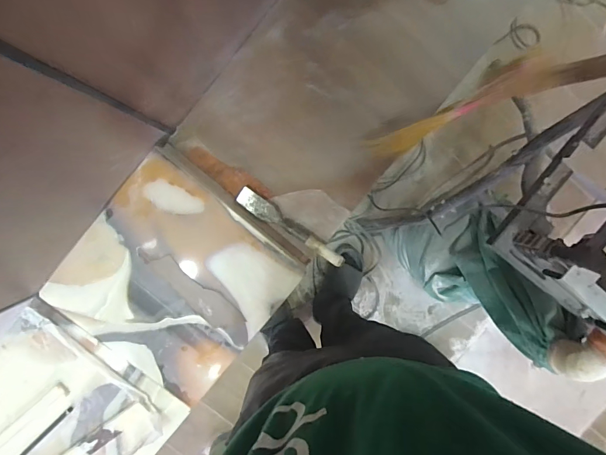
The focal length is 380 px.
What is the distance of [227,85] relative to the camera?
802 mm

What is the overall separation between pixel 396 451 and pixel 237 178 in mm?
668

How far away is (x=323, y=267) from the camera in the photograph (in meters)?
1.254

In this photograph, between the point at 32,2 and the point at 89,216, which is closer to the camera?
the point at 32,2

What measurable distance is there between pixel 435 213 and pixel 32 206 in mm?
972

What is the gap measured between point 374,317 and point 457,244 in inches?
15.08

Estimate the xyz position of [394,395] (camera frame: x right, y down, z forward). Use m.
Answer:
(0.074, 0.135, 0.305)

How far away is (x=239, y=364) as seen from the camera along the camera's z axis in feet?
4.220

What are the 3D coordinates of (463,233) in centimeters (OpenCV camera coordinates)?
(47.0, 1.7, 112.0)

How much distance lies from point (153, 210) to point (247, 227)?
198 millimetres

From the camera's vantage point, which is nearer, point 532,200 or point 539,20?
point 532,200

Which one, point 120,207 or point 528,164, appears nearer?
point 120,207

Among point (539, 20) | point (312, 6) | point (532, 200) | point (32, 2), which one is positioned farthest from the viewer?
point (539, 20)

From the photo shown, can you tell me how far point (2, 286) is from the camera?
2.334ft

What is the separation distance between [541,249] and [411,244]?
1.909 feet

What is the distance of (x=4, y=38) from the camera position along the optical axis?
301 millimetres

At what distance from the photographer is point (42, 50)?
34.3cm

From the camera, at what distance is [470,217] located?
1.137m

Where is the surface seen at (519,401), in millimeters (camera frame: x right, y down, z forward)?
(746, 600, 1322)

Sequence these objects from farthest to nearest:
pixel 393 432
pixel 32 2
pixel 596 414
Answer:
pixel 596 414, pixel 32 2, pixel 393 432

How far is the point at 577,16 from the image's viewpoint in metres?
1.198

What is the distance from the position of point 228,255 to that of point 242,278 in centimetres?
5.9

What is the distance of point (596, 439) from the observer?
1377mm
